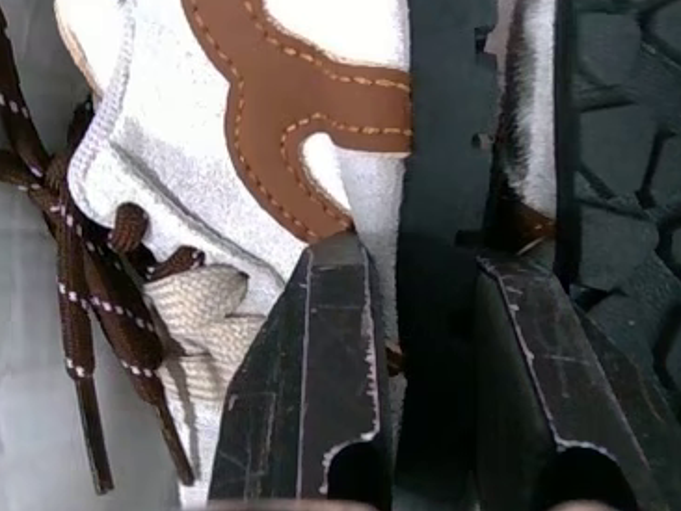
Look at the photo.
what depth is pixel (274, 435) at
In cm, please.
Roughly 6.5 cm from the viewpoint.
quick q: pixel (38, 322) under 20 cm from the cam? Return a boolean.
true
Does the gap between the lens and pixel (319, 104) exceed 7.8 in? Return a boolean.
false
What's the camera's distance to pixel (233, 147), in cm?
The depth is 10.5 cm.
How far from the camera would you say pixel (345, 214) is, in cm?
Looks like 10.1 cm.
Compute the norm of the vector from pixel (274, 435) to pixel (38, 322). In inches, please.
Around 3.6 in, point to point.
